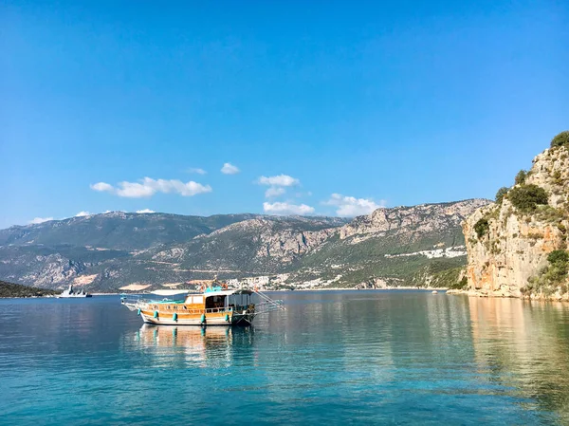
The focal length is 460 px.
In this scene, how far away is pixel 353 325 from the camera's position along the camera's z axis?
5812 cm

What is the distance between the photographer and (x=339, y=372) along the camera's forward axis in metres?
28.9

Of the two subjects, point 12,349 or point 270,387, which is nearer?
point 270,387

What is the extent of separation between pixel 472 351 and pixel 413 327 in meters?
18.7

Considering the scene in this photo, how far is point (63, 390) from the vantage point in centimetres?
2656

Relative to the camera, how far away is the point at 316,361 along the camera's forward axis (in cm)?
3325

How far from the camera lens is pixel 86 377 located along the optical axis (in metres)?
30.1

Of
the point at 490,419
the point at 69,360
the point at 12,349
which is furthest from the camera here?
the point at 12,349

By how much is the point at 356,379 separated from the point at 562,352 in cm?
1682

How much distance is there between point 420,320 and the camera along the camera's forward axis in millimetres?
62906

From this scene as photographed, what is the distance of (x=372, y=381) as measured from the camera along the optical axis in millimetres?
26109

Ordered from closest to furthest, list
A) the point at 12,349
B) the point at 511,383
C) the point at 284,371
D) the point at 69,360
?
the point at 511,383 → the point at 284,371 → the point at 69,360 → the point at 12,349

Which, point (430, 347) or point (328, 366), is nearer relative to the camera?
point (328, 366)

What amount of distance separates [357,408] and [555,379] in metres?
11.8

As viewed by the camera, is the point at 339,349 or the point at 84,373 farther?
the point at 339,349

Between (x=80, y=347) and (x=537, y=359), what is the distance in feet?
130

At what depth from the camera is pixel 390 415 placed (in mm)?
20141

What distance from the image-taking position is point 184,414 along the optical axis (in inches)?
837

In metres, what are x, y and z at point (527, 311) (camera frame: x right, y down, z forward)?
(35.48, 14.38, 67.38)

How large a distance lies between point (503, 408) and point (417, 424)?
15.1ft

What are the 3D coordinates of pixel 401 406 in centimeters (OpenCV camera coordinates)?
(540, 892, 2130)

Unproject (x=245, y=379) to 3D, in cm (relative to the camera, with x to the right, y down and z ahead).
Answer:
(-240, 1014, 2822)

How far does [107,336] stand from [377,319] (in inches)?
1435
